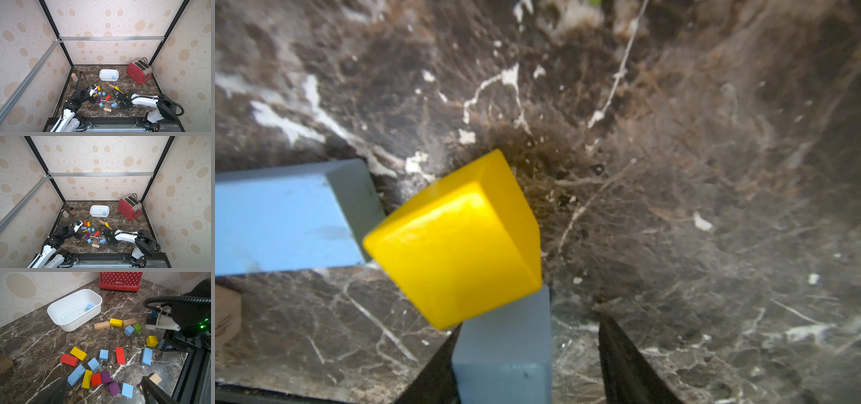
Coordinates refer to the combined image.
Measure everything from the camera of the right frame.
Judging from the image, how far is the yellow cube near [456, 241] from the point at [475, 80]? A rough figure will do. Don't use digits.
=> Forty-three millimetres
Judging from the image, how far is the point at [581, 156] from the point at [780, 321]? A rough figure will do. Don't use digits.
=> One hundred sixteen millimetres
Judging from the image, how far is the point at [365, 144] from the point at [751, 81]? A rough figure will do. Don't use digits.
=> One hundred sixteen millimetres
